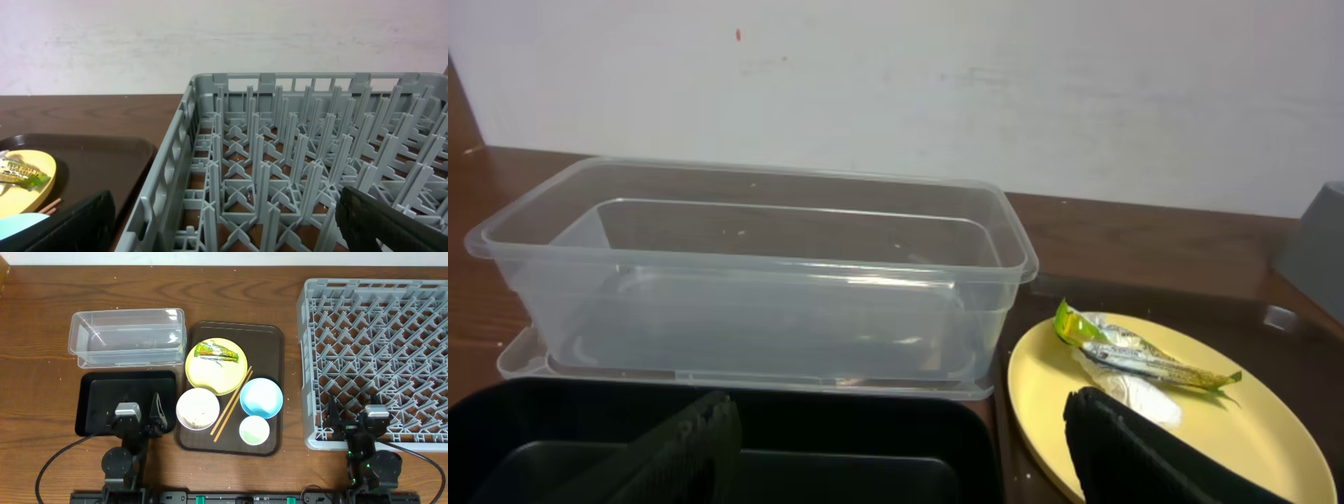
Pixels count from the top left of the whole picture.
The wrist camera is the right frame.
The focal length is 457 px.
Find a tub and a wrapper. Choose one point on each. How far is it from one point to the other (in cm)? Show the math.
Tub: at (758, 266), depth ≈ 25.2 cm
Wrapper: at (1142, 356), depth ≈ 29.9 cm
Gap across the image ≈ 24.7 cm
Depth gap = 29.9 - 25.2 = 4.7 cm
Total distance = sqrt(gap across the image^2 + depth gap^2) = sqrt(24.7^2 + 4.7^2) = 25.1 cm
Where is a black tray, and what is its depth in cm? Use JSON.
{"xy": [840, 434], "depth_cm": 25.8}
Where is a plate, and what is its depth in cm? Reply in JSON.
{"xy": [1259, 419], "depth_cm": 29.5}
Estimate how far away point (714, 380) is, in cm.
29.6
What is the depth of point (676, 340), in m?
0.29
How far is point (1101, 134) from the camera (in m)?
0.57
